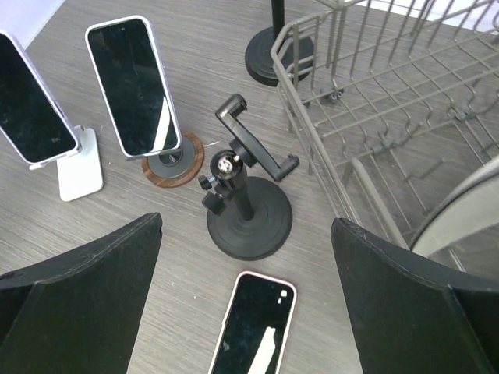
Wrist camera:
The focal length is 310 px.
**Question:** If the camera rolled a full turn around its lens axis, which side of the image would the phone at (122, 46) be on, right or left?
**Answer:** Left.

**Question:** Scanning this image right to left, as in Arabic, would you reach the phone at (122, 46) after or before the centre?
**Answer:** After.

